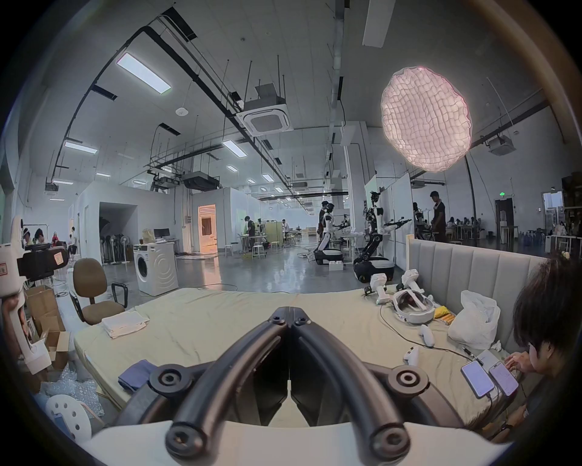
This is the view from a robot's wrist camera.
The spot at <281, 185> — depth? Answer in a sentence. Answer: That's 8.04 meters.
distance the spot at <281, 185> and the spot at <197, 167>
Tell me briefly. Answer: 4.10 meters or so.
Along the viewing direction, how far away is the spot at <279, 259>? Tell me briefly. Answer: Roughly 5.48 meters from the viewpoint.
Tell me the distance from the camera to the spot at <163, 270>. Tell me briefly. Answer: Maybe 2.33 meters.
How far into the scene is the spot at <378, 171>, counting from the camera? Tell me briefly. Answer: 6.67 meters from the camera.
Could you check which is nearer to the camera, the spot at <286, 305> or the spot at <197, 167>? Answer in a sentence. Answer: Pretty sure it's the spot at <286, 305>.
